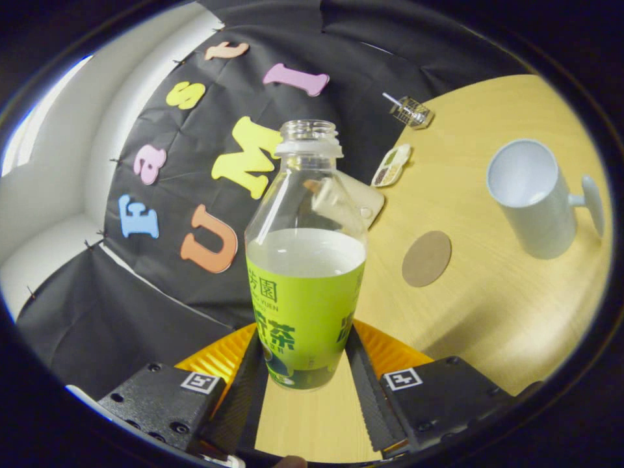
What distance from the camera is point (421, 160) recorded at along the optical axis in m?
0.462

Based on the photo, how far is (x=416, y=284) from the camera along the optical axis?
0.278 m

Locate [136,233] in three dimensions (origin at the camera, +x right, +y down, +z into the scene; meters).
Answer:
(-0.979, -0.009, 0.864)

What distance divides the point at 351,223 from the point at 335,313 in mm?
50

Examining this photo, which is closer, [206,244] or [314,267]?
[314,267]

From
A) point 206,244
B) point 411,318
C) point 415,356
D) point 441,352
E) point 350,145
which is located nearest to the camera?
point 415,356

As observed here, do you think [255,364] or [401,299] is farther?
[401,299]

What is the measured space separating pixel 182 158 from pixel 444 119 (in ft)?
3.380

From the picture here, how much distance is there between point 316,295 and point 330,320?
0.020m

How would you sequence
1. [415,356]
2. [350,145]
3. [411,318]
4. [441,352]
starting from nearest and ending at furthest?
[415,356], [441,352], [411,318], [350,145]

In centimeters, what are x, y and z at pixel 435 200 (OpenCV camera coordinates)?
(23.2, -7.3, 33.8)

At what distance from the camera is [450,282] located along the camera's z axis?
21.6 centimetres

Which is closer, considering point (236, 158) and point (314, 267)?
point (314, 267)

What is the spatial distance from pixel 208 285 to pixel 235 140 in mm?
772

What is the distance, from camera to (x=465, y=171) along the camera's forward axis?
276mm

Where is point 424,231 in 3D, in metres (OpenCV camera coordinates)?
(0.198, -0.005, 0.332)

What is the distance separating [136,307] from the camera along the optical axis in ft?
2.183

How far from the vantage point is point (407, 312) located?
259 mm

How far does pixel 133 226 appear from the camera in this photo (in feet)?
2.803

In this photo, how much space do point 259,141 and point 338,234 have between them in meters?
0.813

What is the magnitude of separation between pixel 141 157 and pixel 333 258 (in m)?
1.224

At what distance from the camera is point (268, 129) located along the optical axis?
28.59 inches

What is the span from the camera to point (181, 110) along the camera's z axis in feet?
2.218
